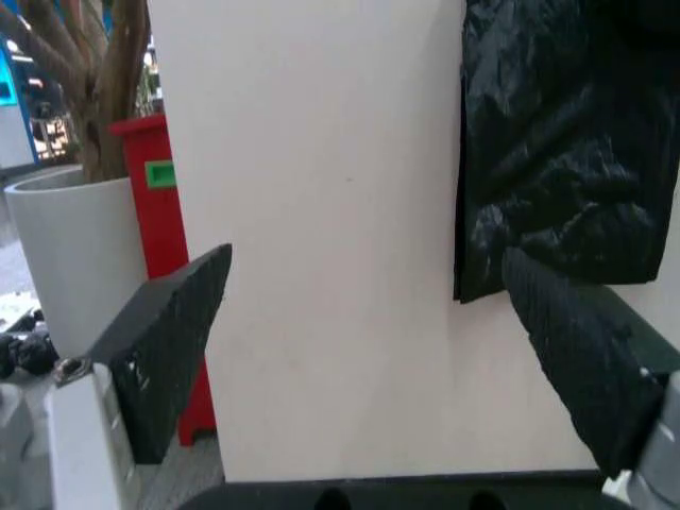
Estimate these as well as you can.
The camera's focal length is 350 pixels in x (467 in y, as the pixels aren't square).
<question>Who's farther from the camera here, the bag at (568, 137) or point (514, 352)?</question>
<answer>Point (514, 352)</answer>
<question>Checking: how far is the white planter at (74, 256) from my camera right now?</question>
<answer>29.3 in</answer>
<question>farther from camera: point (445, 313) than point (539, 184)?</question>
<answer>Yes</answer>
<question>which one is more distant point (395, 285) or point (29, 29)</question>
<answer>Point (29, 29)</answer>
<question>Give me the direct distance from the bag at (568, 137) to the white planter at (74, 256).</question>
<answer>36.8 in</answer>
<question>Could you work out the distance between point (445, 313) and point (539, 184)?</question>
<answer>8.0 in</answer>
